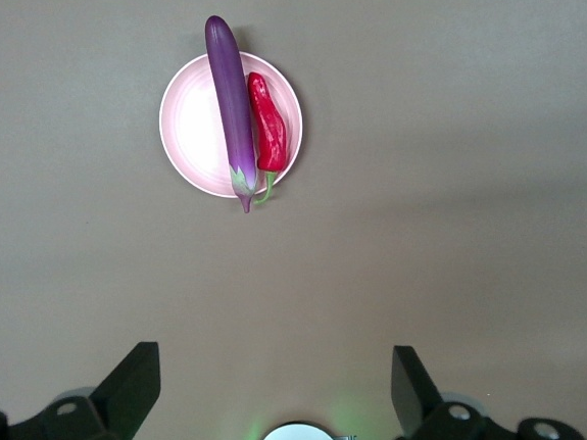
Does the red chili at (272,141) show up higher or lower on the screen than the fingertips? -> Higher
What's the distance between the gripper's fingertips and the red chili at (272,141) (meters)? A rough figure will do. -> 0.40
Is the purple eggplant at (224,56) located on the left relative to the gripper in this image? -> Yes
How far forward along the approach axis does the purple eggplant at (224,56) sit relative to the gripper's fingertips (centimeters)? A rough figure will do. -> 34
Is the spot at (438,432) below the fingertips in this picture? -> Yes
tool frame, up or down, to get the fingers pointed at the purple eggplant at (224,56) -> up
